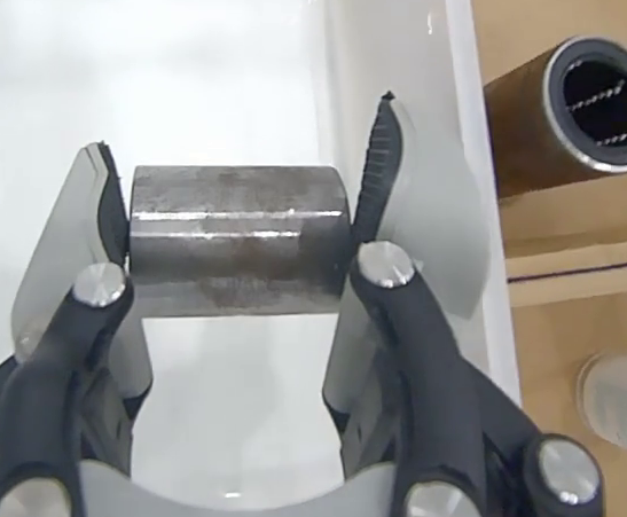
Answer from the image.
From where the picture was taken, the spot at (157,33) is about twenty-two centimetres away.
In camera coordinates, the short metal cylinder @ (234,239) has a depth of eleven centimetres.
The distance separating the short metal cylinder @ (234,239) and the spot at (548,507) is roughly seven centimetres.
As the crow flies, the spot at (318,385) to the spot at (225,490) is five centimetres.
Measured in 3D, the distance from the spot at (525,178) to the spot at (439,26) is eight centimetres.
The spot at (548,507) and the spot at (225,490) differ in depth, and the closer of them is the spot at (548,507).
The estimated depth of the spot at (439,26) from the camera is fifteen centimetres.
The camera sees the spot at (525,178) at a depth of twenty-two centimetres.
